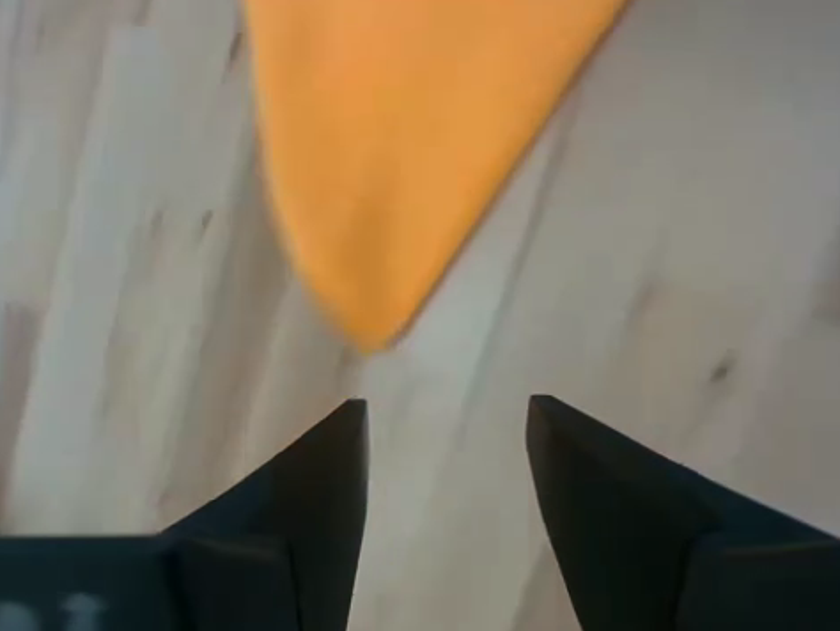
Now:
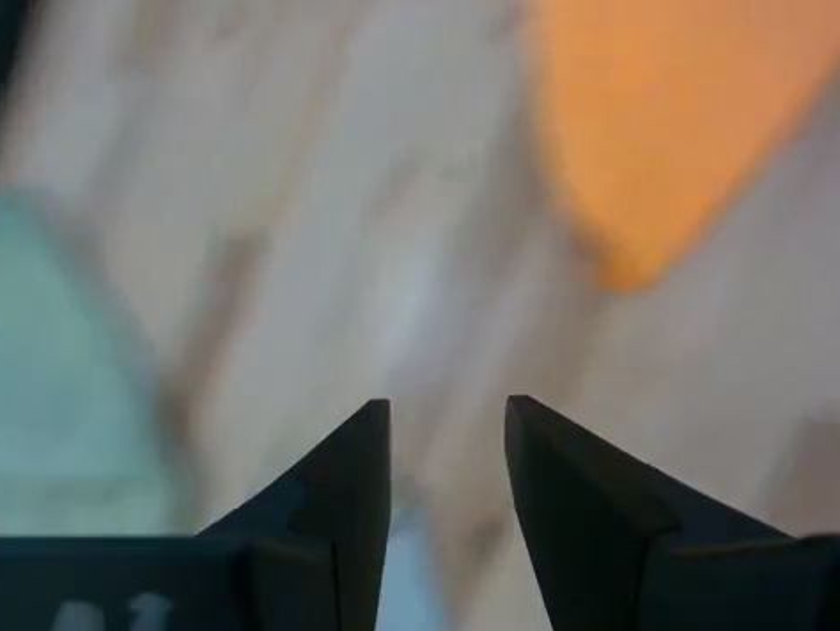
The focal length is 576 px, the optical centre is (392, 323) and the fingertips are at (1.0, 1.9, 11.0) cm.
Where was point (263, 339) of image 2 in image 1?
[52, 406]
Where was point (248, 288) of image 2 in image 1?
[33, 356]
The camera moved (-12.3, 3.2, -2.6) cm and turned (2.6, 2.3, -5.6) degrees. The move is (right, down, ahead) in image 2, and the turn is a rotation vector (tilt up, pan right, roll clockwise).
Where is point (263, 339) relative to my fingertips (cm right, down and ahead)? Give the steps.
In image 1: (52, 406)
Lens distortion: small
With the camera's turn undone = (52, 406) rotated by (-2.6, -2.3, 5.6) degrees = (10, 399)
Parallax in x = 10 − 263 = -253 px
Pixels from centre = 10 − 392 = -382 px
Depth = (focal length × move right − pixels from centre × move ahead) / parallax = (576 × (-12.3) − (-382) × (-2.6)) / (-253) = (-7084.8 − 993.2) / (-253) = -8078 / (-253) = 31.9 cm
Right of the camera = (x − centre x) × depth / focal length = (263 − 392) × 31.9 / 576 = -7.1 cm
Down from the camera = (y − centre y) × depth / focal length = (339 − 323) × 31.9 / 576 = 0.9 cm
Offset = (right, down, depth) − fingertips = (-7.1, 0.9, 31.9) − (1.0, 1.9, 11.0) = (-8.1, -1.0, 20.9) cm
Between the fingers? no
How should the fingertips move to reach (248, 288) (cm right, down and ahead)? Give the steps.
In image 1: (33, 356)
Lens distortion: small
With the camera's turn undone = (33, 356) rotated by (-2.6, -2.3, 5.6) degrees = (-4, 346)
Parallax in x = -4 − 248 = -252 px
Pixels from centre = -4 − 392 = -396 px
Depth = (focal length × move right − pixels from centre × move ahead) / parallax = (576 × (-12.3) − (-396) × (-2.6)) / (-252) = (-7084.8 − 1029.6) / (-252) = -8114.4 / (-252) = 32.2 cm
Right of the camera = (x − centre x) × depth / focal length = (248 − 392) × 32.2 / 576 = -8.1 cm
Down from the camera = (y − centre y) × depth / focal length = (288 − 323) × 32.2 / 576 = -2.0 cm
Offset = (right, down, depth) − fingertips = (-8.1, -2.0, 32.2) − (1.0, 1.9, 11.0) = (-9.1, -3.9, 21.2) cm
Between the fingers? no
